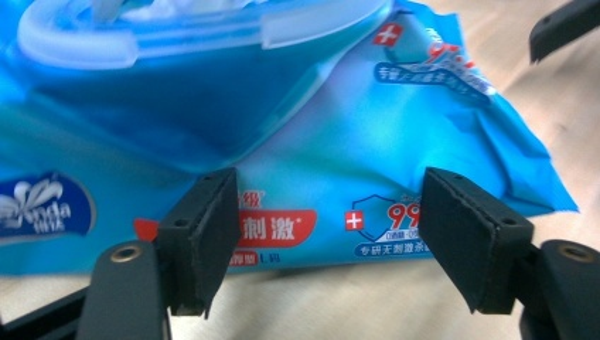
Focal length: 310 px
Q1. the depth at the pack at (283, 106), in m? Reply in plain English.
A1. From where the picture was taken, the pack at (283, 106) is about 0.093 m away.

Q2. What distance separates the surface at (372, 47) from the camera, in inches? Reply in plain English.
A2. From the viewpoint of this photo, the surface at (372, 47) is 4.1 in away.

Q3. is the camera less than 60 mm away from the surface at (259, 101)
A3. No.

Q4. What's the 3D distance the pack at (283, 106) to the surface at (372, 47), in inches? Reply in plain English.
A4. In the real scene, the pack at (283, 106) and the surface at (372, 47) are separated by 1.5 in, point to point.

